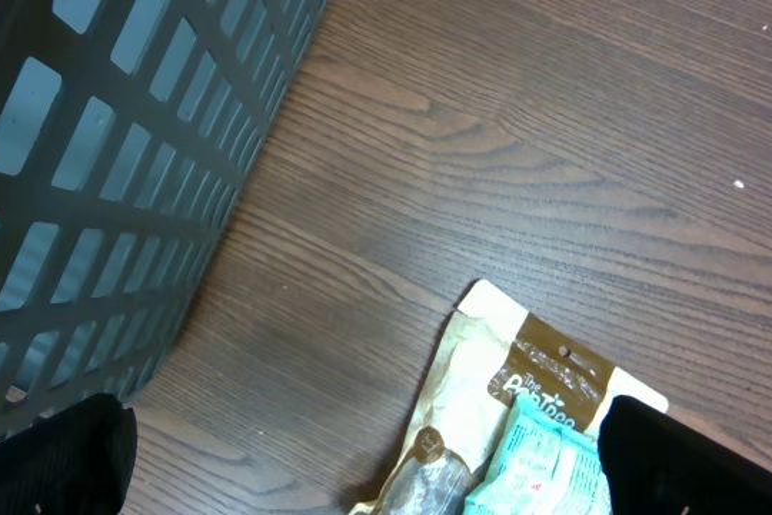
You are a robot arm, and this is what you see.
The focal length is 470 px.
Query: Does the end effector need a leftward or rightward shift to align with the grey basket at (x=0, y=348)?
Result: Left.
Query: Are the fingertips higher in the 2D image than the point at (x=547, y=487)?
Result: Yes.
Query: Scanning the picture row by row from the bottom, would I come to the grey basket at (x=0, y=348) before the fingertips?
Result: No.
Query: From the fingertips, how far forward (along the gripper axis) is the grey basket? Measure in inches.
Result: 1.7 in.
